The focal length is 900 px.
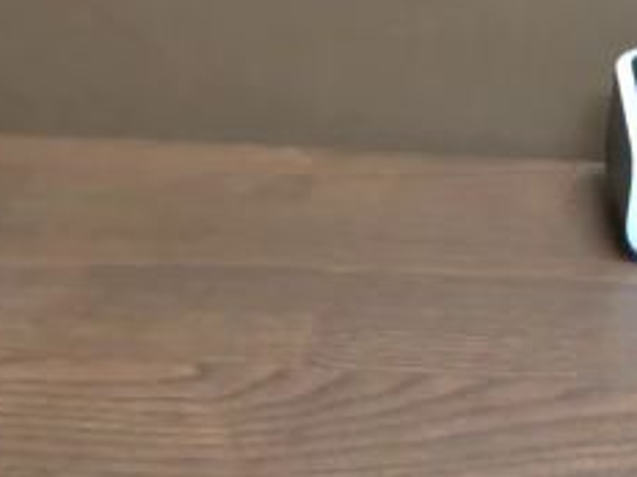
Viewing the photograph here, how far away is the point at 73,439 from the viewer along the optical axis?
36.5 centimetres

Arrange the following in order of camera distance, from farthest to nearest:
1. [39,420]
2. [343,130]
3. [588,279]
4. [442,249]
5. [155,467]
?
[343,130]
[442,249]
[588,279]
[39,420]
[155,467]

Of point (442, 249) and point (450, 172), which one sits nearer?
point (442, 249)

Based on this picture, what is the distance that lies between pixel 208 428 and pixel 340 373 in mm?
66

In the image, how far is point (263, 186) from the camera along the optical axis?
0.58m

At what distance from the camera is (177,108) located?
0.66 m

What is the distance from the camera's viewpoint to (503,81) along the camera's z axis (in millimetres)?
609

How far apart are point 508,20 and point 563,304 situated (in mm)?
225

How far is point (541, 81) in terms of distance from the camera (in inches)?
23.82

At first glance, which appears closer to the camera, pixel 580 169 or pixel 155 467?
pixel 155 467

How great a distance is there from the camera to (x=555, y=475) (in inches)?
13.47

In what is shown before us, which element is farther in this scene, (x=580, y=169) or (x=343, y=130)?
(x=343, y=130)

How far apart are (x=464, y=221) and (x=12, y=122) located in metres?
0.35

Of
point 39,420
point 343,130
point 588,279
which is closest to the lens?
point 39,420

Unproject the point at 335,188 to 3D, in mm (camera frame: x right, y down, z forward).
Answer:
(12, -31, 572)

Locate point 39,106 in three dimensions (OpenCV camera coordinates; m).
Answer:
(-0.199, -0.095, 0.672)

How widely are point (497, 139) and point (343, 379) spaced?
0.29m

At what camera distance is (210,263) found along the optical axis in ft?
1.60

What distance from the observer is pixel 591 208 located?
1.802 ft

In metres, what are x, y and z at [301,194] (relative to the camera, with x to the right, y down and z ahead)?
(-0.009, -0.027, 0.564)

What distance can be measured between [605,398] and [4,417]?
255mm

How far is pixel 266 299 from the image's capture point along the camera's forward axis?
0.46m

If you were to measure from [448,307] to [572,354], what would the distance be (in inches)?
2.69
